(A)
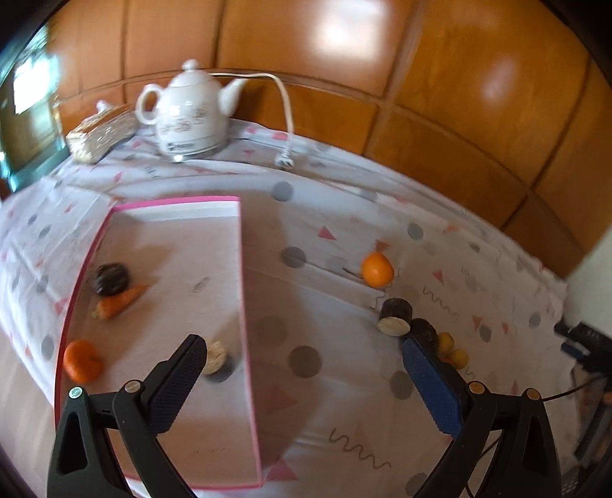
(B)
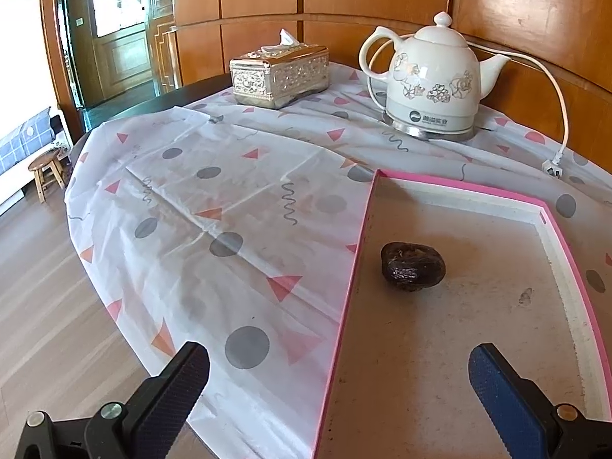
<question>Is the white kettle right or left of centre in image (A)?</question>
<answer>Left</answer>
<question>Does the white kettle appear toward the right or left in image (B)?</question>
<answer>Right</answer>
